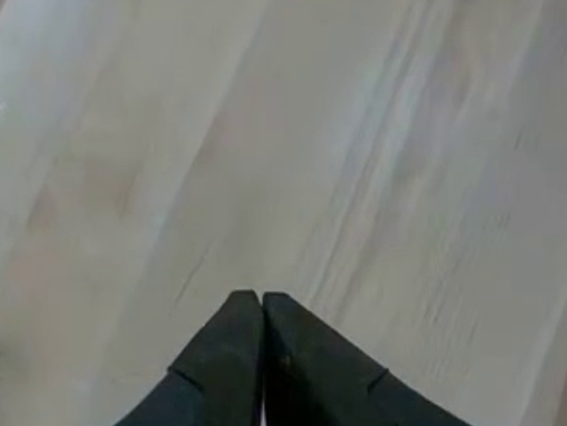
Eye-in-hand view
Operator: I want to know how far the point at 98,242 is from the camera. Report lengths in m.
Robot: 0.206 m
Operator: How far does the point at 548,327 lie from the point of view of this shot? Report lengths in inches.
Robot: 8.6 in
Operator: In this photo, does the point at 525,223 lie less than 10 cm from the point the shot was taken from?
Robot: no
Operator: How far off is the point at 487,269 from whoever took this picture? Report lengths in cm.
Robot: 21.8 cm
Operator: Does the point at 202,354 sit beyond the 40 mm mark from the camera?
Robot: yes
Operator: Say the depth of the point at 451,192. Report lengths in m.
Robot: 0.221 m
